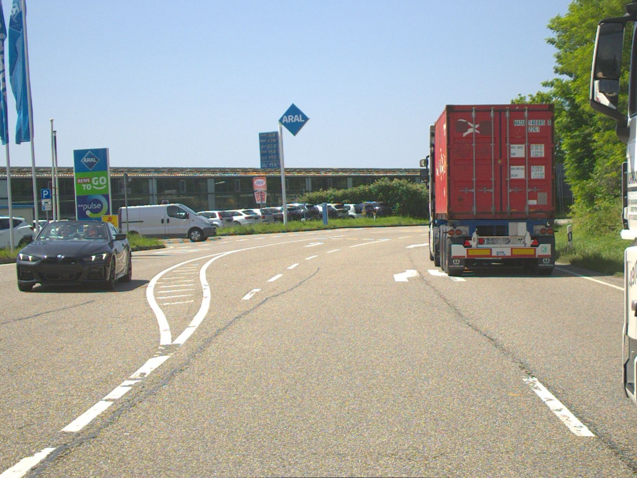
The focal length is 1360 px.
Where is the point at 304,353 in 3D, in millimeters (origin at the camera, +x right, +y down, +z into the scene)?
(-155, 1245, 14875)

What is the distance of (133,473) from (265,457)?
90 cm

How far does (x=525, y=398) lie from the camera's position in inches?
446

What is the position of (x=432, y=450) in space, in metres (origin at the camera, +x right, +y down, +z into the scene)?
(0.75, 1.37, 8.88)

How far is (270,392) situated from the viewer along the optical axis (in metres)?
11.7

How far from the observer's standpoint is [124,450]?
8.85 meters

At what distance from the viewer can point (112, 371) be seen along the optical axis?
518 inches

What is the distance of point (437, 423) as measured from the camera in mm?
10029

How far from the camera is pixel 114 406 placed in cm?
1074

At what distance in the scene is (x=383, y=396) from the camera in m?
11.4

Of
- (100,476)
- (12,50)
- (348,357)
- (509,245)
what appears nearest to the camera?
(100,476)

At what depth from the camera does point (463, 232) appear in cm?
3052

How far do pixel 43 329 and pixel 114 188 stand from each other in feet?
115

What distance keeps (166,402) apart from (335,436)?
6.90 feet

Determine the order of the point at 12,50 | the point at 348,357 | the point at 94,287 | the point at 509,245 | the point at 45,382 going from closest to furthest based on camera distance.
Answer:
the point at 45,382, the point at 348,357, the point at 94,287, the point at 509,245, the point at 12,50

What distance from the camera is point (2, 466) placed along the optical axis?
8.16 metres

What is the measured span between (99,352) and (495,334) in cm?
538

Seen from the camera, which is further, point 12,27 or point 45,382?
point 12,27

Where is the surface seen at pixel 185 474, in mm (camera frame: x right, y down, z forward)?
(-778, 1372, 8023)

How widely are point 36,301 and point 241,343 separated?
8240mm

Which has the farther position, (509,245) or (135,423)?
(509,245)

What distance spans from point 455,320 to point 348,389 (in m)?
8.26

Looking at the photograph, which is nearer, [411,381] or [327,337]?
[411,381]
